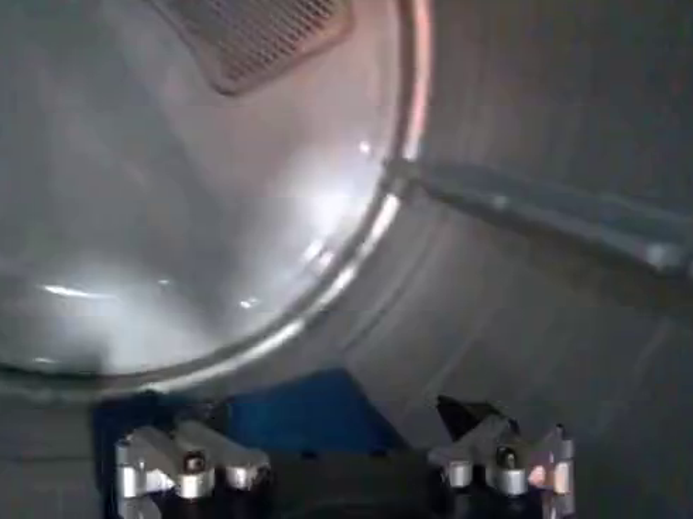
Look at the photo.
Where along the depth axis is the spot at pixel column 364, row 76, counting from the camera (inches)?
About 15.8 in.
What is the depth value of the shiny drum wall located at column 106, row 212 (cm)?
About 36.6 cm.
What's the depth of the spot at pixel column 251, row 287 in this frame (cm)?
About 41.5 cm.
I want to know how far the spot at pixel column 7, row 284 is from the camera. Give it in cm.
About 34.3 cm.
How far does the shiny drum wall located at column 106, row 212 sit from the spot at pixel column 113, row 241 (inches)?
About 1.0 in.
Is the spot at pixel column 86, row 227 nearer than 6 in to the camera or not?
No.
